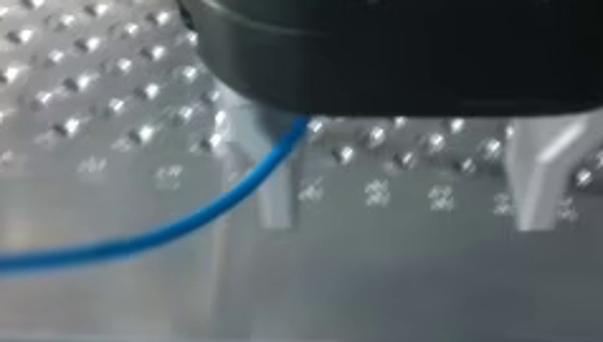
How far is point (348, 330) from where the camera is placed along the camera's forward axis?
18.8 centimetres

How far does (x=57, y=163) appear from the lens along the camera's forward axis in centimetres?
21.2

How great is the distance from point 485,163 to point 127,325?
123 millimetres

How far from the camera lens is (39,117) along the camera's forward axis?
0.223 m

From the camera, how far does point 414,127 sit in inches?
9.80

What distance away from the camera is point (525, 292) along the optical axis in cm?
20.7

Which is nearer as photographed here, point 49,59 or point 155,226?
point 155,226

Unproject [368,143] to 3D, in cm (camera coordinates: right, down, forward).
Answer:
(2.1, -0.9, 24.1)

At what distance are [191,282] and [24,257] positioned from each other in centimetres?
4.0

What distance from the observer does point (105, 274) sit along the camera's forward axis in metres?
0.188

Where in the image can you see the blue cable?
[59, 254]

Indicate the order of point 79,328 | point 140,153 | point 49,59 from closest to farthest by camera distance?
1. point 79,328
2. point 140,153
3. point 49,59

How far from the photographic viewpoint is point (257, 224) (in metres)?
0.207

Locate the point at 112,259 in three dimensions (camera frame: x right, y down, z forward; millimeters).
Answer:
(-46, 22, 192)

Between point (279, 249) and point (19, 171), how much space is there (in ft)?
0.234

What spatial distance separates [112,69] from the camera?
248 mm

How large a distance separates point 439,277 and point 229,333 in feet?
0.195

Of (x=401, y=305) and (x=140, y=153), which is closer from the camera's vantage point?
(x=401, y=305)
